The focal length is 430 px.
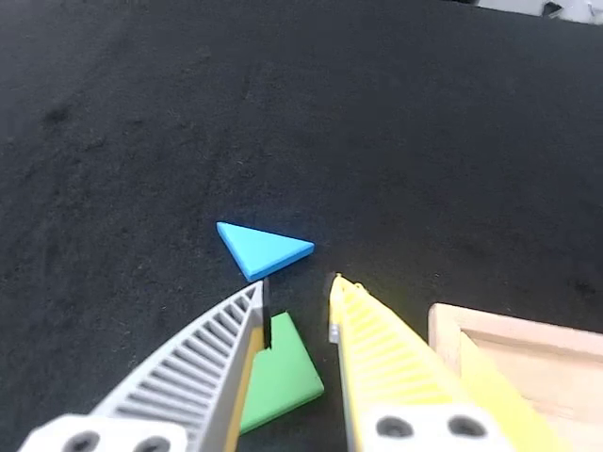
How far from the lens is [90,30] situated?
263 mm

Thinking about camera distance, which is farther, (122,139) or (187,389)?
(122,139)

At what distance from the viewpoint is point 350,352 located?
0.11 m

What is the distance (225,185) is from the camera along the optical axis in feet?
0.65

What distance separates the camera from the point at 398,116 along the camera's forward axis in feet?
0.77

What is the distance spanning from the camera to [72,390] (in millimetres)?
144

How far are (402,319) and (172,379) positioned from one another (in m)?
0.10

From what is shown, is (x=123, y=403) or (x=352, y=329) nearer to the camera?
(x=123, y=403)

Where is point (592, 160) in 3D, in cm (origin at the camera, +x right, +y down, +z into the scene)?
(15.6, -3.1, 22.3)

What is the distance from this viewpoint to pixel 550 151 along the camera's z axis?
225 millimetres

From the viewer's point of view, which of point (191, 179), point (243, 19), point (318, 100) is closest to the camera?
point (191, 179)

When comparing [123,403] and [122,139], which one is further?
[122,139]

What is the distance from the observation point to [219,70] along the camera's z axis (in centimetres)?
24.9

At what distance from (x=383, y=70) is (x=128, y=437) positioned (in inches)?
9.47

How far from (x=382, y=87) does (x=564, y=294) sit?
142 mm

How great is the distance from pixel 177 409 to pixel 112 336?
87mm

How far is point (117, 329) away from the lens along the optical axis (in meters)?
0.16

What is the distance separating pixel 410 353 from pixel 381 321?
0.051ft

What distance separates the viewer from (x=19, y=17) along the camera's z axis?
0.876 feet

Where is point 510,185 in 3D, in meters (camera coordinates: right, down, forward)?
(0.107, -0.017, 0.209)

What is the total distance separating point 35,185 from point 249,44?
0.15 meters

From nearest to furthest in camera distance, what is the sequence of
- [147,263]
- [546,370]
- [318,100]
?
[546,370] < [147,263] < [318,100]

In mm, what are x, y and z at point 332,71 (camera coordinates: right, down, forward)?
(24, -89, 254)
